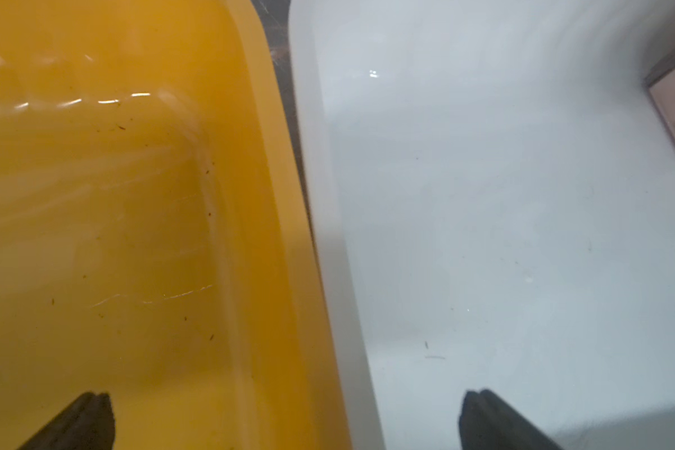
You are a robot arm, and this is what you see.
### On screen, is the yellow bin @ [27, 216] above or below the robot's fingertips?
Above.

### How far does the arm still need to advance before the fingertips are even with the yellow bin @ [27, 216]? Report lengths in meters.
0.073 m.

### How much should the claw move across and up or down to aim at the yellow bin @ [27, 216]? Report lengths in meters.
0.106 m to the left, then 0.010 m up.

